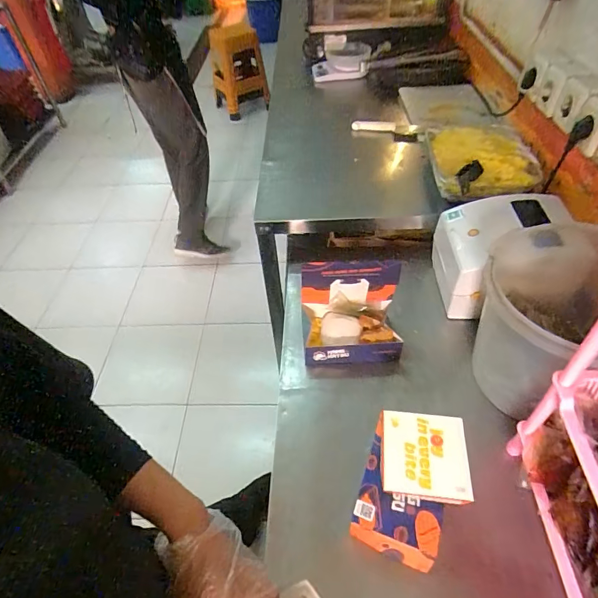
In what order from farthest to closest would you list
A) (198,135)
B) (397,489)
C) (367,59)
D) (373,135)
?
(198,135), (367,59), (373,135), (397,489)

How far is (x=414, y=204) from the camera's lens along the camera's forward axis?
1364 millimetres

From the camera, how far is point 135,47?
145.0 centimetres

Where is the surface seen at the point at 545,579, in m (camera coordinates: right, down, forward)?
(0.323, 0.367, 0.525)

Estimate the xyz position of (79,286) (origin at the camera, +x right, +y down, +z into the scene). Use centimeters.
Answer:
(-113.8, -6.5, 205.1)

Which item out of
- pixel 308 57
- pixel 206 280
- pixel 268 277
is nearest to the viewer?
pixel 268 277

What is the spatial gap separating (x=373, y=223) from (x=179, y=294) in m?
1.339

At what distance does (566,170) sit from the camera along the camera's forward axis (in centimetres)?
77.1

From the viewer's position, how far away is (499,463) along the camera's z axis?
2.039 feet

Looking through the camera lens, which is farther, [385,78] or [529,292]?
[385,78]

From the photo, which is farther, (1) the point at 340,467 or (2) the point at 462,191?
(2) the point at 462,191

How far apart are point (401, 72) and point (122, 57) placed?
3.570 ft

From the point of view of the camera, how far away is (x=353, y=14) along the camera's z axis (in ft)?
4.614

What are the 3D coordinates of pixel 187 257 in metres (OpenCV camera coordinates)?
(-0.548, -0.201, 1.946)

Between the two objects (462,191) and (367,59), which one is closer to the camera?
(462,191)

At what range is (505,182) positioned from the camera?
0.864 metres

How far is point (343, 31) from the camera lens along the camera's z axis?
136.2cm

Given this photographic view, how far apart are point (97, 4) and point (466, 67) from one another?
1219 millimetres

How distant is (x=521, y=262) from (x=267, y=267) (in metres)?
0.547

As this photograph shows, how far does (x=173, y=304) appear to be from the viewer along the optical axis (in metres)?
1.991

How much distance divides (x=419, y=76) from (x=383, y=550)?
118.6 centimetres

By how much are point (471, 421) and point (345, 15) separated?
139.8cm

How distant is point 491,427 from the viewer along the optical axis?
25.61 inches
